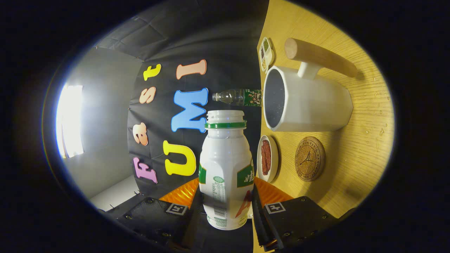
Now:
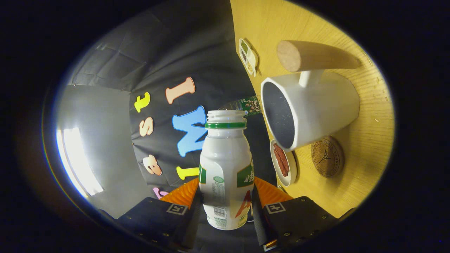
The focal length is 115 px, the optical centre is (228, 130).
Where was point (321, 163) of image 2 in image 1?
[302, 164]
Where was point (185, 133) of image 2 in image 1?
[183, 109]
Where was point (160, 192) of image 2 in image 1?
[139, 163]
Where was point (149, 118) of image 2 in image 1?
[153, 88]
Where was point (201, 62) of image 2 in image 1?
[221, 48]
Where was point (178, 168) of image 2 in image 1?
[165, 142]
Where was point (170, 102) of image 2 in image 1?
[178, 78]
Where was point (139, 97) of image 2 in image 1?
[150, 67]
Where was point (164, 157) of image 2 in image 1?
[155, 128]
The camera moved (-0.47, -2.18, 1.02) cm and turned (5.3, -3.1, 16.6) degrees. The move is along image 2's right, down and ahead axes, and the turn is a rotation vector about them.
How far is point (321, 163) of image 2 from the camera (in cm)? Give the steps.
Match in image 1: (302, 164)
Lens distortion: too large to triangulate
Estimated depth ≈ 13.8 cm
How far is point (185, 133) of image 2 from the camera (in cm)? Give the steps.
Match in image 1: (183, 109)
Lens distortion: too large to triangulate
Estimated depth ≈ 82.1 cm
